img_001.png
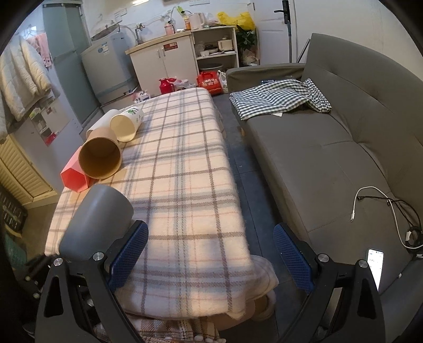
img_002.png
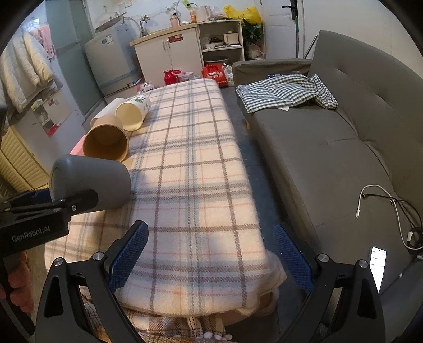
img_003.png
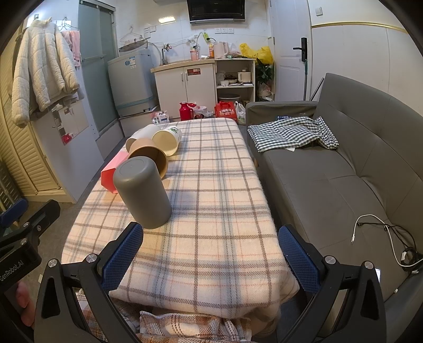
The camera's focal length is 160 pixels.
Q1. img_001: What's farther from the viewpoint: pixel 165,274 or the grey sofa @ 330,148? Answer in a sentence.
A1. Ranking pixel 165,274 and the grey sofa @ 330,148 by depth, the farther comes out as the grey sofa @ 330,148.

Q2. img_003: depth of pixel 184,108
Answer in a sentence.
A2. The range from the camera to pixel 184,108 is 1567mm.

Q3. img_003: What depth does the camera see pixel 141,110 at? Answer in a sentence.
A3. Pixel 141,110 sits 1760mm from the camera.

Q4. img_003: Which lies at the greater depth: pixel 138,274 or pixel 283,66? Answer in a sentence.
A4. Of pixel 138,274 and pixel 283,66, the more remote from the camera is pixel 283,66.

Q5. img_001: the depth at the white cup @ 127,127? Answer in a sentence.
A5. As far as I can tell, the white cup @ 127,127 is 323mm from the camera.

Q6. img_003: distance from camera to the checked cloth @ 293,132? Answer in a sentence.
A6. The checked cloth @ 293,132 is at a depth of 825mm.

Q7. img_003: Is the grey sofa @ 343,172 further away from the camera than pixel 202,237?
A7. Yes.

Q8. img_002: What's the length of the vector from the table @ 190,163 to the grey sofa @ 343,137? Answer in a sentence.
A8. The grey sofa @ 343,137 lies at a distance from the table @ 190,163 of about 667mm.

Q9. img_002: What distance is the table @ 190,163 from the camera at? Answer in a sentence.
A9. The camera sees the table @ 190,163 at a depth of 242mm.

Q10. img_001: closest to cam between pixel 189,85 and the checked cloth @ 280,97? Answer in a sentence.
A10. In the comparison between pixel 189,85 and the checked cloth @ 280,97, the closer to the camera is the checked cloth @ 280,97.

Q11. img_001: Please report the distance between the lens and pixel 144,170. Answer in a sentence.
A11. Pixel 144,170 appears at a camera distance of 270mm.

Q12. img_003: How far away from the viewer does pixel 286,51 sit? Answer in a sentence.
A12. Pixel 286,51 lies at roughly 1273mm from the camera.

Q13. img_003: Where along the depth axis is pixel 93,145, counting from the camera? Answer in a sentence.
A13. Looking through the camera, pixel 93,145 is about 1301mm away.

